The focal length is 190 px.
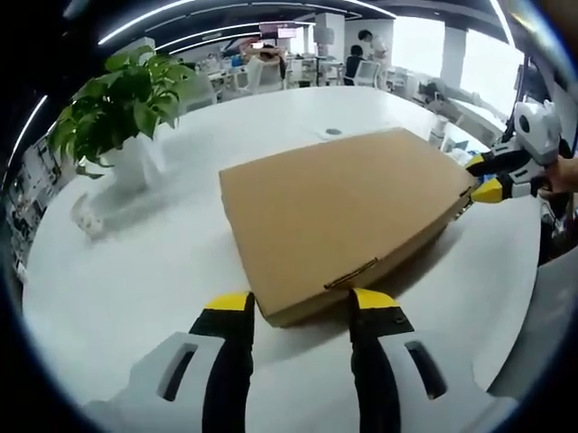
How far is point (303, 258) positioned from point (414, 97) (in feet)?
16.707

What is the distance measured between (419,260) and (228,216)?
0.741ft

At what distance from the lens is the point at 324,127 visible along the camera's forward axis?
469mm

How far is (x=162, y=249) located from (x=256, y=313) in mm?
173

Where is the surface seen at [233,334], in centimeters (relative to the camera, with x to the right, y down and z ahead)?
(-2.8, 5.5, 6.6)

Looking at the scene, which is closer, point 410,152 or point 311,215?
point 311,215

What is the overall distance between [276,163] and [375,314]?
0.159m

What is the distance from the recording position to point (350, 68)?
246.8cm

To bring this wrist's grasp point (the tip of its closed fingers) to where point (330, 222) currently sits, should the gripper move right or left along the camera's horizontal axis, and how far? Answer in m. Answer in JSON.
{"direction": "right", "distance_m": 0.026}

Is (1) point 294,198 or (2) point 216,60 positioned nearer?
(1) point 294,198

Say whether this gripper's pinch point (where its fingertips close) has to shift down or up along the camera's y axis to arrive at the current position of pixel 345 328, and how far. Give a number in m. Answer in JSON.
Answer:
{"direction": "down", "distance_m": 0.070}

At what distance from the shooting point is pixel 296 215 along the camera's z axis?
0.463 ft

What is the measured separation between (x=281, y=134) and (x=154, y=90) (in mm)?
327

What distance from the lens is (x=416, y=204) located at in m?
0.144

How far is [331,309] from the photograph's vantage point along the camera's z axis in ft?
0.571

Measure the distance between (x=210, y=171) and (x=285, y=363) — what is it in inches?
13.72

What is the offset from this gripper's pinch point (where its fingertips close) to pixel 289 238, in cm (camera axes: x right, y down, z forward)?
(-0.3, -3.0, 0.3)

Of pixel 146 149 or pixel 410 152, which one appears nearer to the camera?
pixel 410 152

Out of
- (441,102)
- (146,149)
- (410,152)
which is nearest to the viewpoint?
(410,152)

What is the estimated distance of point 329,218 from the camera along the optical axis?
0.138 m

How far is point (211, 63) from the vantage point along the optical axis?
13.016 feet

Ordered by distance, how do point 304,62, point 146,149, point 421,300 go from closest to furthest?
point 421,300 < point 146,149 < point 304,62

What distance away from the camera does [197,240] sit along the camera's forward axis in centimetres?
23.9

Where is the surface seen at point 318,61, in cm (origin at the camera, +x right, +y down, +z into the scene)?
(41.1, -282.5, 286.9)

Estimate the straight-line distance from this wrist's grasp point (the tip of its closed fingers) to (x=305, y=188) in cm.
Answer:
7.8

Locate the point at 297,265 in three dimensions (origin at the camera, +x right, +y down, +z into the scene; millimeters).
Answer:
(0, 35, 113)

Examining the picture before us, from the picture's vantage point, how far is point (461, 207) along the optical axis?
16.1cm
